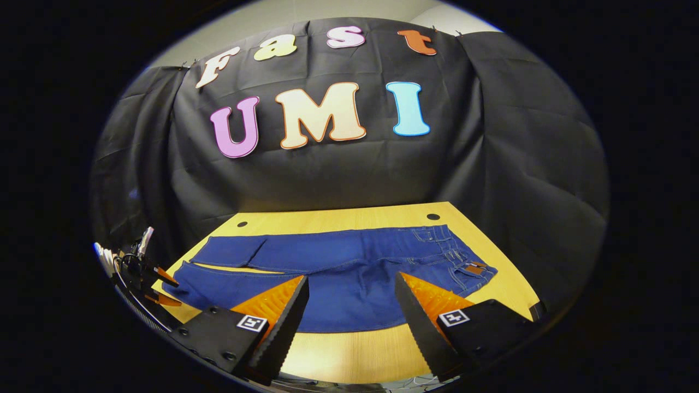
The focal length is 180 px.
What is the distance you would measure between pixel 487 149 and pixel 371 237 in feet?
2.604

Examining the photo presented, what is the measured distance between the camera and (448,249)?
0.421 metres

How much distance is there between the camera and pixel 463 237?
1.510 feet

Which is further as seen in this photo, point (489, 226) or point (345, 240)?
point (489, 226)

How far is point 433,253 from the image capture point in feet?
1.378

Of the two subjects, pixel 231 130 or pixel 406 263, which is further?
pixel 231 130

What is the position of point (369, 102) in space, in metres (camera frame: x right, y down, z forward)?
(0.075, -0.435, 0.585)

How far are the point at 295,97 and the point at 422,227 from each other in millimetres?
731

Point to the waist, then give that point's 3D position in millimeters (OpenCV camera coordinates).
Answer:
(458, 256), at (293, 172, 383)

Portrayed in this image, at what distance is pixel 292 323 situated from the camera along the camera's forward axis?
83mm

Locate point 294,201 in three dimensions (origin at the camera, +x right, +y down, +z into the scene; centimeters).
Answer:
(-25.1, 0.2, 75.2)

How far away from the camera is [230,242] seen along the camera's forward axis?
1.781 ft

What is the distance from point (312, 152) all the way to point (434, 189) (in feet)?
1.864

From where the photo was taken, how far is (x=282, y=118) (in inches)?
23.60

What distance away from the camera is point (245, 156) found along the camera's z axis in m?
0.653

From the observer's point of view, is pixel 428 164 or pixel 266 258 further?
pixel 428 164

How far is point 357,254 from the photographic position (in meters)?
0.466

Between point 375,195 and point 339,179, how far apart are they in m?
0.171
